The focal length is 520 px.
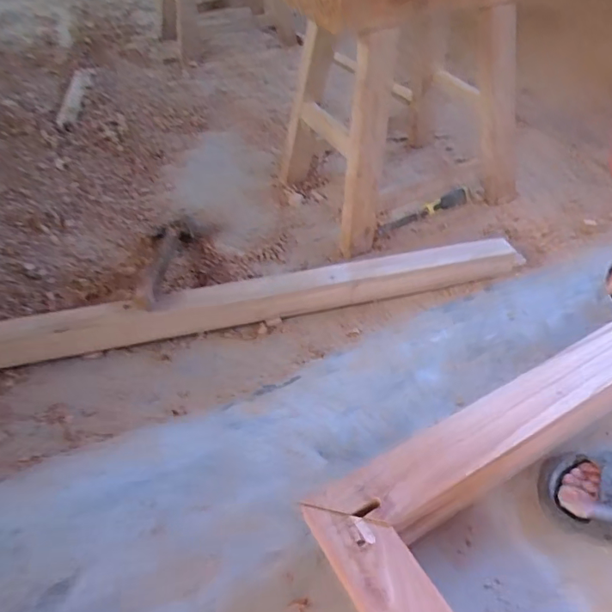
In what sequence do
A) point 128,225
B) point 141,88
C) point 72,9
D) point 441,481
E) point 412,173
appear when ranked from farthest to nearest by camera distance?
point 72,9 → point 141,88 → point 412,173 → point 128,225 → point 441,481

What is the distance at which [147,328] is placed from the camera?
90.6 cm

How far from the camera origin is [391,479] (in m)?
0.581

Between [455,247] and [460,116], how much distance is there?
575 millimetres

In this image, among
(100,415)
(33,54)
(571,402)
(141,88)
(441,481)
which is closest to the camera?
(441,481)

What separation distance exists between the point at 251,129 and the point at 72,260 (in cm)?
66.0

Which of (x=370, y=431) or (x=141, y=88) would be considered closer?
(x=370, y=431)

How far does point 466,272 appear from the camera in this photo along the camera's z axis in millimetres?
1017

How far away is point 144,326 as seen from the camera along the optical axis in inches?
35.55

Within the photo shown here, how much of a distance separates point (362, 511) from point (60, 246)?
889 mm

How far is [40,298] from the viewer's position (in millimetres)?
1010

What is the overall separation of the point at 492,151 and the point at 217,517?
3.193 feet

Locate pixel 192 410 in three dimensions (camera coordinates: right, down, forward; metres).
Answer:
(-0.180, 0.167, 0.829)

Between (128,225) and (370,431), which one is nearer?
(370,431)

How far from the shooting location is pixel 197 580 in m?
0.581

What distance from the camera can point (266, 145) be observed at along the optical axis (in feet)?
4.681

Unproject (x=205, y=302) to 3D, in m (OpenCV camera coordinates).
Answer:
(-0.176, -0.007, 0.915)

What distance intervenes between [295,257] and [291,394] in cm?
38.4

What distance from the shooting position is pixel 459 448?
1.994 feet

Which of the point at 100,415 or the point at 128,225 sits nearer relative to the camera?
the point at 100,415

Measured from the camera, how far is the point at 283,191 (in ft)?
4.120

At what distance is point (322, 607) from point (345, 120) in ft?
4.916

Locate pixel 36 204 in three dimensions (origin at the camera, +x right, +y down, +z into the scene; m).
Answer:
(-0.635, -0.240, 1.224)
